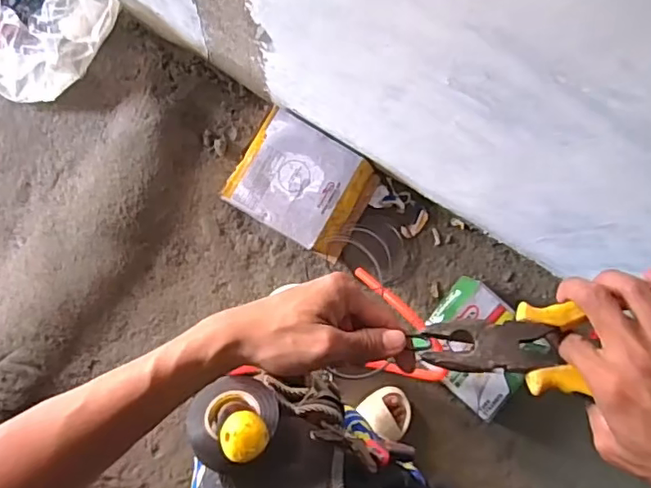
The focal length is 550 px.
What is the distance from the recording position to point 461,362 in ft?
1.243

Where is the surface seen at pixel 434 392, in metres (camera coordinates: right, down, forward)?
(0.262, 0.354, 1.384)

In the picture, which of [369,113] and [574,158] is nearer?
[574,158]

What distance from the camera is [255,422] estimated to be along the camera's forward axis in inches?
13.86

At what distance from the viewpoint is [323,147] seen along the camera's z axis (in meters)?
1.256

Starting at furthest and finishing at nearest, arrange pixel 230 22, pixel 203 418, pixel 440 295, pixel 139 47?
pixel 440 295
pixel 139 47
pixel 230 22
pixel 203 418

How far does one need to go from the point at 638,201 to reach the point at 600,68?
11.96 inches

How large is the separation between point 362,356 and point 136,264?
101.9 cm

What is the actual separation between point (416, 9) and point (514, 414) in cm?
106.1

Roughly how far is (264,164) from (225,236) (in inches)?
8.14

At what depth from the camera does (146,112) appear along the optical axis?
1.241 metres

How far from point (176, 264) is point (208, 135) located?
321 mm

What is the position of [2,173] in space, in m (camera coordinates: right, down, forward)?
(-0.777, -0.169, 1.268)

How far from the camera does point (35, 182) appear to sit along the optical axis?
4.152ft

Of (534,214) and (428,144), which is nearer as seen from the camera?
(428,144)

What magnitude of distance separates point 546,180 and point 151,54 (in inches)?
36.43

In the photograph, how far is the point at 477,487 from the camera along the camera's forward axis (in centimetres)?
142.4

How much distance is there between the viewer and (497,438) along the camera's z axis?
1.362 meters

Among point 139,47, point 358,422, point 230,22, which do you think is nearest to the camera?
point 358,422

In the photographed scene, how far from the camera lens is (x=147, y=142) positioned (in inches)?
48.74

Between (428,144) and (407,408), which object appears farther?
(407,408)

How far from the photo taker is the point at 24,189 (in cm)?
126.6

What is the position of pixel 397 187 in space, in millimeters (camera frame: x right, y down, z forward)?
(180, -145, 1378)
